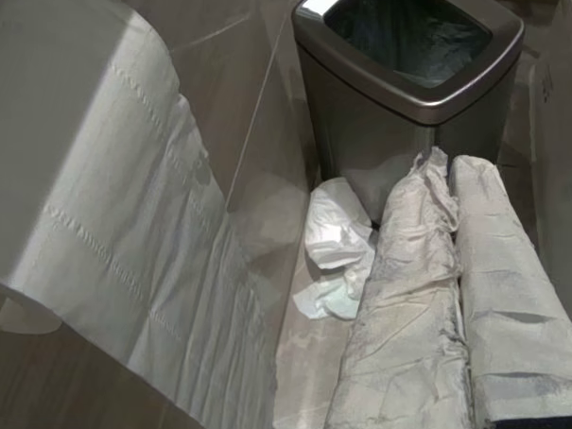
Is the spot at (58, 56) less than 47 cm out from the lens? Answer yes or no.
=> yes
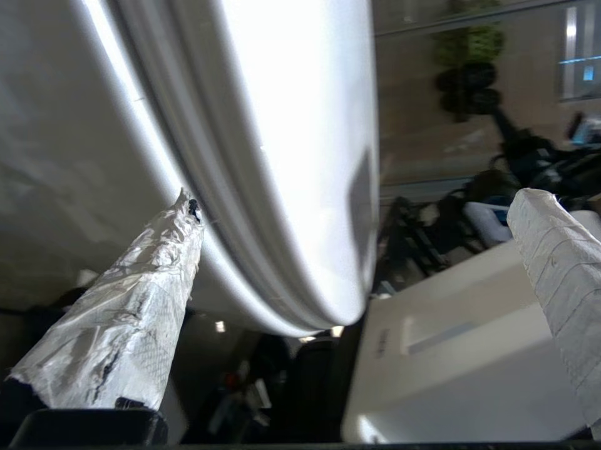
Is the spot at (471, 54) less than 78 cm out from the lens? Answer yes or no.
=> no
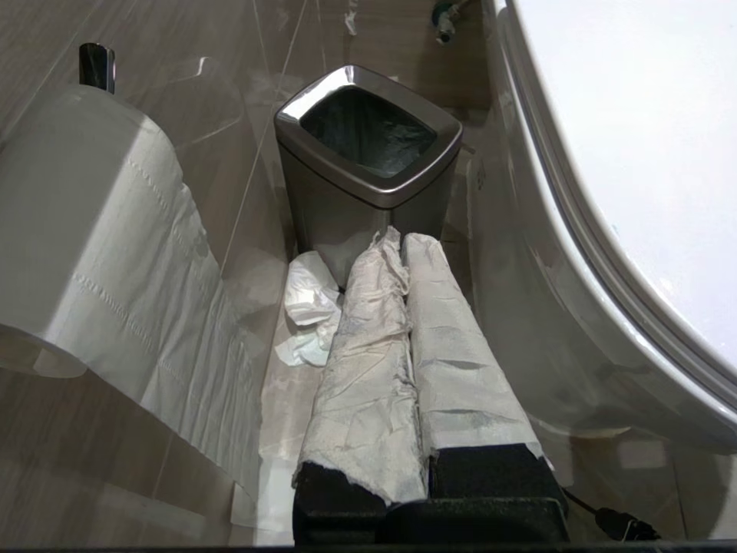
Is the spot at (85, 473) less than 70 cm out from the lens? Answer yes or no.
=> yes
